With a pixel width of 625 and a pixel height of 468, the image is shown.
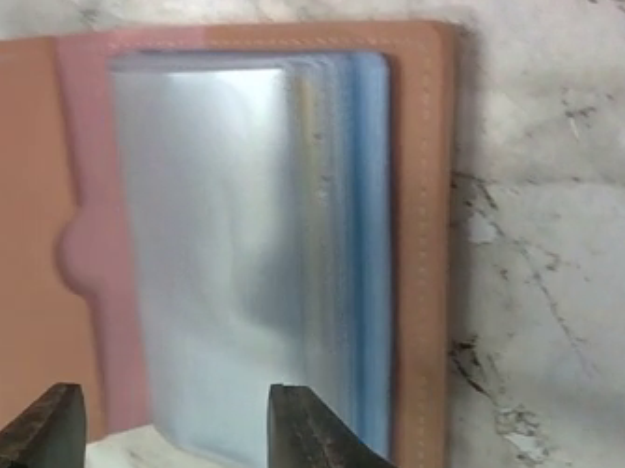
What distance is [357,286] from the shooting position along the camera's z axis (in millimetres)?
163

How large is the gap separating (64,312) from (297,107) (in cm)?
8.1

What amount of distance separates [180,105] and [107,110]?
2.4cm

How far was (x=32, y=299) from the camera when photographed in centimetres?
18.9

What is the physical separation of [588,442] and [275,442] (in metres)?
0.060

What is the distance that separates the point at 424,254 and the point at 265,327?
0.038 metres

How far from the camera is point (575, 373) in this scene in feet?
0.515

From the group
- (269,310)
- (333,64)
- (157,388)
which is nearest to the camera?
(333,64)

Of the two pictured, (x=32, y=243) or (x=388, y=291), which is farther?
(x=32, y=243)

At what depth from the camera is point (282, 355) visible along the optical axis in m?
0.175

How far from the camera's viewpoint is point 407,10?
15.5 cm

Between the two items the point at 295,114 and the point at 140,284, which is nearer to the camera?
the point at 295,114

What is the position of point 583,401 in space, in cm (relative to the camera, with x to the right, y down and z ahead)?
(5.1, 3.2, 15.8)

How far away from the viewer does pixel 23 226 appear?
18.5 cm

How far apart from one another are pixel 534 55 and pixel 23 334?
0.421 feet

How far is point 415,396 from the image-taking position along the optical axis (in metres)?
0.169

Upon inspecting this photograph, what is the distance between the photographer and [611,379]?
15.4 cm

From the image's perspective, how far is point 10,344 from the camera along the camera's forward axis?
188 millimetres

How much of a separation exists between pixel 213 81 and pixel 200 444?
0.092 metres

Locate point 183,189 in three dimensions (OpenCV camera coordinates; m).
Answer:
(-0.028, -0.010, 0.175)

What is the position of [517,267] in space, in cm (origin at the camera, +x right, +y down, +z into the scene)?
(3.8, 0.7, 15.7)

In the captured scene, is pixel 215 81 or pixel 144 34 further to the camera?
pixel 144 34

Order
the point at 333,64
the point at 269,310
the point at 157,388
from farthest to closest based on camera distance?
the point at 157,388
the point at 269,310
the point at 333,64
